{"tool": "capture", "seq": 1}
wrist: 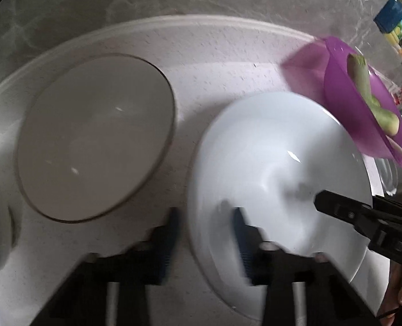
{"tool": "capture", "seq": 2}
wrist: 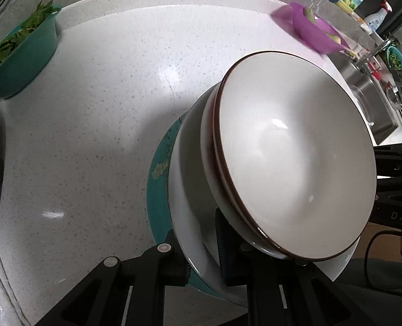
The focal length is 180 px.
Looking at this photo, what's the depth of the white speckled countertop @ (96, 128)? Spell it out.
Seven inches.
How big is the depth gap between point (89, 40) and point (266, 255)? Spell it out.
Six inches.
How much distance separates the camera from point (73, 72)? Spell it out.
Seven inches.
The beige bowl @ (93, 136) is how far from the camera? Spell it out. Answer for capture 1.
Five inches.
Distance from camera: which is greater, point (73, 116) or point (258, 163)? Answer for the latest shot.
Point (73, 116).
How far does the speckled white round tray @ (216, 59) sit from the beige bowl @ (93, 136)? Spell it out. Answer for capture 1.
Six inches.
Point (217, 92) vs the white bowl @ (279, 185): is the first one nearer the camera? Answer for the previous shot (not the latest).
No.
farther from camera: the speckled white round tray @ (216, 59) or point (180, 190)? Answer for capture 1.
The speckled white round tray @ (216, 59).
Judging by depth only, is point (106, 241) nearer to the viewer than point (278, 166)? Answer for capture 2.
No.
